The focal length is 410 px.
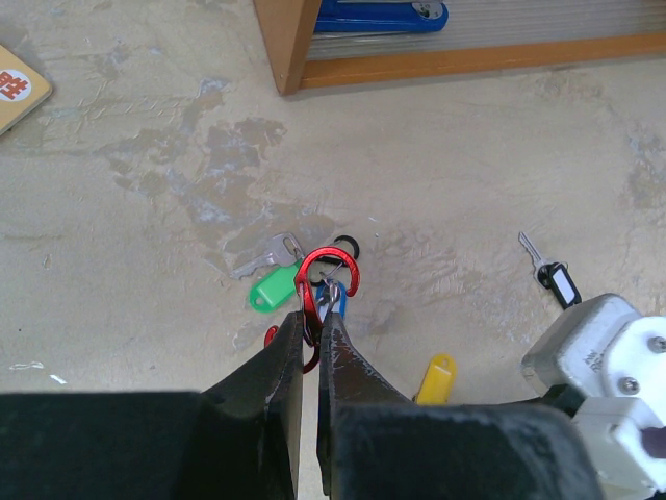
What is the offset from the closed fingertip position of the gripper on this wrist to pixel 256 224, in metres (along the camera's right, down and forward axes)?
(-0.051, -0.046, 0.146)

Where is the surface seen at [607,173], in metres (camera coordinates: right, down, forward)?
(0.262, -0.078, 0.390)

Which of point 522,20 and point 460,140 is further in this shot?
point 522,20

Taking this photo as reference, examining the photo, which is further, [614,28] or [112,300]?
[614,28]

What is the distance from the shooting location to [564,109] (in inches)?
15.44

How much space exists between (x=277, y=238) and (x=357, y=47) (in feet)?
0.580

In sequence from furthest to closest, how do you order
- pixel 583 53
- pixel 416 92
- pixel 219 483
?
1. pixel 583 53
2. pixel 416 92
3. pixel 219 483

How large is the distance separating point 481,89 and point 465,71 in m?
0.034

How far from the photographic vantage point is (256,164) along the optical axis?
30.4 centimetres

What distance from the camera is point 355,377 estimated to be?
0.279 ft

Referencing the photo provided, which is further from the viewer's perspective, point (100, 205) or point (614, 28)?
point (614, 28)

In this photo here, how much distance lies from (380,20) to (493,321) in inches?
10.41

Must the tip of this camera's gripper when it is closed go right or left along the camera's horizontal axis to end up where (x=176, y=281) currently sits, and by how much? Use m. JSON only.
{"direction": "left", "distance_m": 0.101}

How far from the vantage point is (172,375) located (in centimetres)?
26.1

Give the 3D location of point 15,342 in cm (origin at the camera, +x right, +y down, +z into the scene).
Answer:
(-19.7, 5.4, 24.3)

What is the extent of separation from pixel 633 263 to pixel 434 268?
0.207 meters

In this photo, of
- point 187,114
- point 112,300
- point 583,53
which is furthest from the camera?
point 583,53

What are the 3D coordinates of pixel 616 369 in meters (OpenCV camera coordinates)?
(0.089, 0.037, 0.128)

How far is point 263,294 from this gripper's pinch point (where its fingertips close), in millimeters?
142

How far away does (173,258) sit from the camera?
275mm

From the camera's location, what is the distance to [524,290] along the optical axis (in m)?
0.340

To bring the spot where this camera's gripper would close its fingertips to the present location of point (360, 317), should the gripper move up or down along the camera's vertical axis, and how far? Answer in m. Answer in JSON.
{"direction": "down", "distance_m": 0.022}

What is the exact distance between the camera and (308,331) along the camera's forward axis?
12.5cm

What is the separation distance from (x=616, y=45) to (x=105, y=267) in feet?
1.620

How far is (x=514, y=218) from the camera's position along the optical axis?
0.352 meters

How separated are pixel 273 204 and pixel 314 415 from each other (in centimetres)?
27.0

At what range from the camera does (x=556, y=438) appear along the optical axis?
0.101 feet
